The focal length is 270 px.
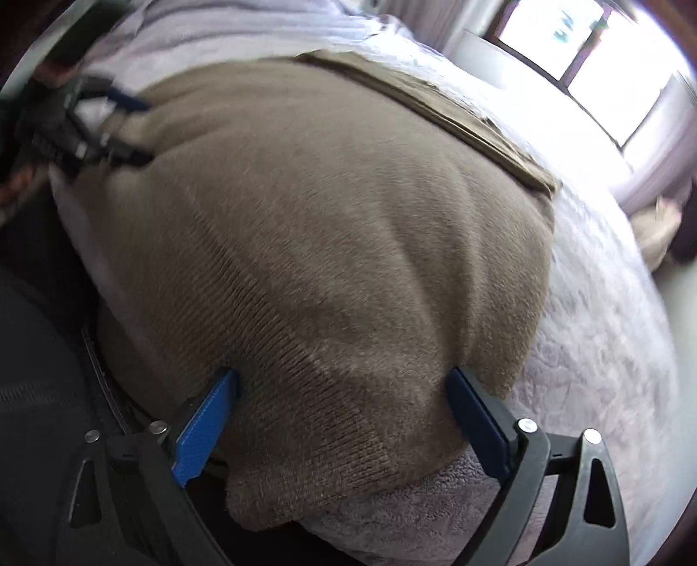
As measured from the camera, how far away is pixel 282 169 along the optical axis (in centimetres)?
11.9

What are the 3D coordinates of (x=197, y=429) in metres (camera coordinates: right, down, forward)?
(-0.045, 0.042, 0.066)

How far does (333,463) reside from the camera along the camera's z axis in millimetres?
82

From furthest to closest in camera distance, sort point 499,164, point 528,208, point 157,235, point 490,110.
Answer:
1. point 490,110
2. point 499,164
3. point 528,208
4. point 157,235

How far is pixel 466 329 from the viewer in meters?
0.11

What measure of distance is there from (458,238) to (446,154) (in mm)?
98

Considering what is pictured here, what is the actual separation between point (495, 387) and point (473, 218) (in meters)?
0.09

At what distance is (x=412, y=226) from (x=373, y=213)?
0.067ft

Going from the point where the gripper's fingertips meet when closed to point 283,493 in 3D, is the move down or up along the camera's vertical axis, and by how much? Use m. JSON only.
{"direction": "down", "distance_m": 0.039}

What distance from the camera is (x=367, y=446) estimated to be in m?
0.08

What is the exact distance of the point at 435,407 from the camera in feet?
0.32

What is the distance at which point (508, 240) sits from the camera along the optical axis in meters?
0.14

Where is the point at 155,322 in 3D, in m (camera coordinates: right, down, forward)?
(-0.085, 0.013, 0.098)

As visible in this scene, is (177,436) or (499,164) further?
(499,164)

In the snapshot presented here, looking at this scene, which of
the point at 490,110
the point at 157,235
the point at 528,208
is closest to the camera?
the point at 157,235

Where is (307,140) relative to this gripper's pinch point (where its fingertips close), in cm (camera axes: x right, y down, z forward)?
(-2.1, -12.5, 0.5)

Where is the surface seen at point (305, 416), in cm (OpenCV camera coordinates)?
(-1.4, 4.4, 8.9)

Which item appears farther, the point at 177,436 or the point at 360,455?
the point at 360,455

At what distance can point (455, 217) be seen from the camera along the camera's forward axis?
0.13 m

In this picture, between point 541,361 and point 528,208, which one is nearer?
point 541,361

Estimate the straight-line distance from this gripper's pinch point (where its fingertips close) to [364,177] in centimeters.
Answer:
9.8

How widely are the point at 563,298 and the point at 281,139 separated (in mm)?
242

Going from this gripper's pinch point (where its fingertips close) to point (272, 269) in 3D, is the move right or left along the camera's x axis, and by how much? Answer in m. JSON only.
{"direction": "left", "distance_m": 0.028}

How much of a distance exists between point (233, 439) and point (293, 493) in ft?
0.11

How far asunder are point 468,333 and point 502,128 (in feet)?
1.89

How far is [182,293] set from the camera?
0.10m

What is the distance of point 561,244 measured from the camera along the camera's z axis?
0.21m
